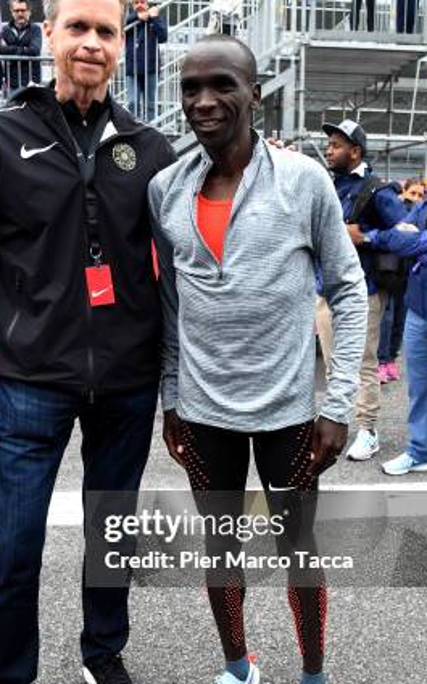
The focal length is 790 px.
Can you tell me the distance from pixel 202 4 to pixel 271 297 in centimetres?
1012

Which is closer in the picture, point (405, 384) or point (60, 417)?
point (60, 417)

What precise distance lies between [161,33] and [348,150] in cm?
532

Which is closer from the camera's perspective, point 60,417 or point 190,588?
point 60,417

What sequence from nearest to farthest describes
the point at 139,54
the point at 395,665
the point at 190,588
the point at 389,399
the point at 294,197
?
the point at 294,197 → the point at 395,665 → the point at 190,588 → the point at 389,399 → the point at 139,54

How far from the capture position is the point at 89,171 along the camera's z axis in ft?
7.05

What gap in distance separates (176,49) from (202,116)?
861 centimetres

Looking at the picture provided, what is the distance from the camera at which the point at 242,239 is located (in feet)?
6.88

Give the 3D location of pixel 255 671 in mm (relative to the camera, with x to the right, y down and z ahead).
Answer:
(139, 1087, 2584)

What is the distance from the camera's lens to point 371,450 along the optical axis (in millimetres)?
5173

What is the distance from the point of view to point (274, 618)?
10.1 ft

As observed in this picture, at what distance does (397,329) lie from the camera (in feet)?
25.2

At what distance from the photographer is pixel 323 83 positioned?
1173 centimetres

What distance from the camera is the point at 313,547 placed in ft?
7.53

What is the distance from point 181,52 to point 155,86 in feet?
2.56

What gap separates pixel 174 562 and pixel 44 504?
136cm

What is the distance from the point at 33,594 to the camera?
2.22 meters

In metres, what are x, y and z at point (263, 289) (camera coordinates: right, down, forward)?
(0.13, -0.14, 2.11)

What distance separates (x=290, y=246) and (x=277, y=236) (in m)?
0.05

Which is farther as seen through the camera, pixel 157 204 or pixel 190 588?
pixel 190 588

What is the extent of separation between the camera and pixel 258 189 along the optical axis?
6.92 ft

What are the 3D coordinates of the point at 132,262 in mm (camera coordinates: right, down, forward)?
(-228, -225, 2250)

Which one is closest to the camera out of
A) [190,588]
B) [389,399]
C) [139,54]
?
[190,588]
